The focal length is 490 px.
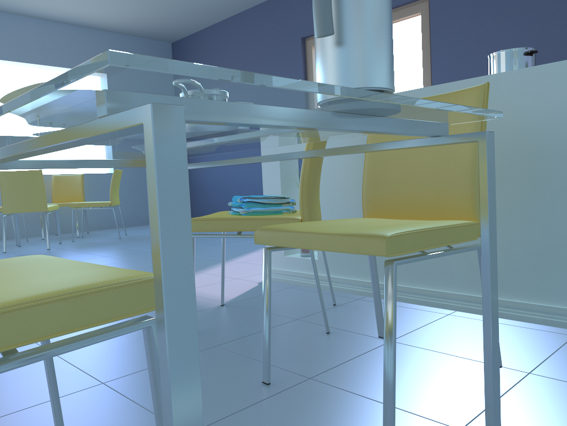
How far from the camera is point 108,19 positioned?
580 centimetres

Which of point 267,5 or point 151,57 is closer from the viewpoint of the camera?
point 151,57

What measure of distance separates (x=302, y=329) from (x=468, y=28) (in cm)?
321

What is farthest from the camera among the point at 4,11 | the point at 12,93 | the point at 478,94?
the point at 4,11

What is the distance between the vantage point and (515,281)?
1.60m

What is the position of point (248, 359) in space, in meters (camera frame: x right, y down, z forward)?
(-0.10, 0.41, 1.36)

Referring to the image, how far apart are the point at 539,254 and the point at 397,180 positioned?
577 millimetres

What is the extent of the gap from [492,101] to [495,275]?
0.93m

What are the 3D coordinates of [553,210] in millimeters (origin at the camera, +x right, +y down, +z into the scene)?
(823, -8, 1498)

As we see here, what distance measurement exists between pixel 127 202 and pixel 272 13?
9.85 feet

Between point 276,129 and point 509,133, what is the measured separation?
1021 mm

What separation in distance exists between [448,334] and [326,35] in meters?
1.12

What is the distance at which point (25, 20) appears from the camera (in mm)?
5566

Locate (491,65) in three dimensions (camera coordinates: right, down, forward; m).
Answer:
(0.74, -0.53, 1.75)

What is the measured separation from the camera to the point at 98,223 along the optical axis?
6176 mm

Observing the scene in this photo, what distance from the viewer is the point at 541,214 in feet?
5.00

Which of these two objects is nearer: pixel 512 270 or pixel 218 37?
pixel 512 270

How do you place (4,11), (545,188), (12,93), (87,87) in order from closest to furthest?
(87,87) < (12,93) < (545,188) < (4,11)

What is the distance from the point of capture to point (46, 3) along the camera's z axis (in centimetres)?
522

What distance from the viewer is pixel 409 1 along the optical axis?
4.22 metres

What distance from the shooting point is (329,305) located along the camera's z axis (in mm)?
1905

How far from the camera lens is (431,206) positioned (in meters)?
1.26

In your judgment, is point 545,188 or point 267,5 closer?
point 545,188
